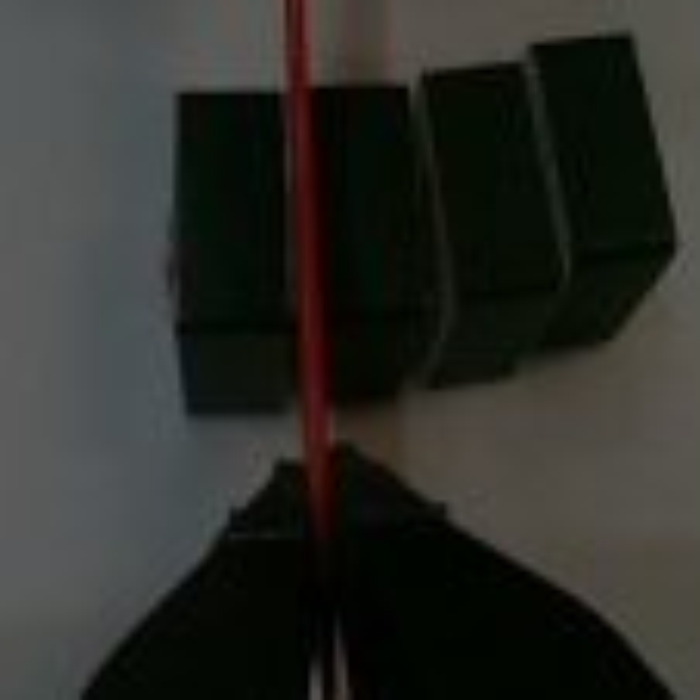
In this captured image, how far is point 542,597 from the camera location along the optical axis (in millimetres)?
94

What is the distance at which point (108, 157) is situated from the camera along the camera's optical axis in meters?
0.207

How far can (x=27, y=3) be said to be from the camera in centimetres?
21.7

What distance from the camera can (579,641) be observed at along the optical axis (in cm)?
8.7

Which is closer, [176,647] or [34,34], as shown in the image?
[176,647]

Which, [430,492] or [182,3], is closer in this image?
[430,492]

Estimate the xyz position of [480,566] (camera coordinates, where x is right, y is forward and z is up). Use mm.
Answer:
(13, 101, -17)

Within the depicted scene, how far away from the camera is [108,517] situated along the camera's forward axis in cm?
18.4

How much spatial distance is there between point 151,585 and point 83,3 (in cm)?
10.4

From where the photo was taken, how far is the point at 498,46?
0.737 feet

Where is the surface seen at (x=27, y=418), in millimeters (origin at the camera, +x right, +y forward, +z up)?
(-65, 188, -10)

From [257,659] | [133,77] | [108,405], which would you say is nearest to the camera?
[257,659]

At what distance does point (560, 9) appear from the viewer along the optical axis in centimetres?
22.9

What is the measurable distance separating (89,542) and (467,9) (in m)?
0.126

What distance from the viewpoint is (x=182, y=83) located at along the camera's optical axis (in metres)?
0.214

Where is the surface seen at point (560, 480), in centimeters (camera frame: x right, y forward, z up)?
(4.2, 19.5, -2.0)

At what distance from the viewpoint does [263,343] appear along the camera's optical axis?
6.46 inches

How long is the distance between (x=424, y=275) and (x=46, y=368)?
80 mm

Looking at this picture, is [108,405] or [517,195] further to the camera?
[108,405]

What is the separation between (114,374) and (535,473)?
0.087m

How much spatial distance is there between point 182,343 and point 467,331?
0.166 ft

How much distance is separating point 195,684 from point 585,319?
124mm

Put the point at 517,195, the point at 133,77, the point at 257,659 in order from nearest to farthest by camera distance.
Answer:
the point at 257,659
the point at 517,195
the point at 133,77
